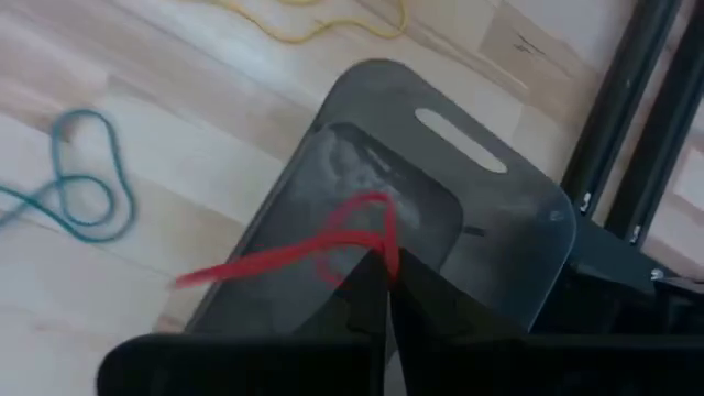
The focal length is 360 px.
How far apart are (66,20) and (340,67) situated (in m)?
0.15

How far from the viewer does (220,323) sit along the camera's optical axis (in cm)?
21.3

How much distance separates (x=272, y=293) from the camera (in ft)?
0.72

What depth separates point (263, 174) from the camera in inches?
8.52

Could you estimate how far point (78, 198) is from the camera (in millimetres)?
191

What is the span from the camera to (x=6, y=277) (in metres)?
0.18

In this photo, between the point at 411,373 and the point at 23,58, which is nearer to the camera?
the point at 411,373

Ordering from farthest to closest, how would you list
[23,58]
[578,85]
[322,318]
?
[578,85]
[23,58]
[322,318]

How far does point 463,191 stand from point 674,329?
0.13 metres

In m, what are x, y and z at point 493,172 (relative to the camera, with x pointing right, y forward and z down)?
(0.100, 0.258, -0.021)

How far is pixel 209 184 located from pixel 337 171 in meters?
0.08

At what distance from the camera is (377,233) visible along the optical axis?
23.7 centimetres

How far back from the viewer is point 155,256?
0.20 meters

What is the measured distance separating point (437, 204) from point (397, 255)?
0.512 ft

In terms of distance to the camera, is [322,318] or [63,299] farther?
[63,299]

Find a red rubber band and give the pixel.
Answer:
[329,244]

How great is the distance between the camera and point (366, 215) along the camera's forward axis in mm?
234

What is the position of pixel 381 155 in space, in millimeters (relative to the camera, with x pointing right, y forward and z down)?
(17, 235, -30)
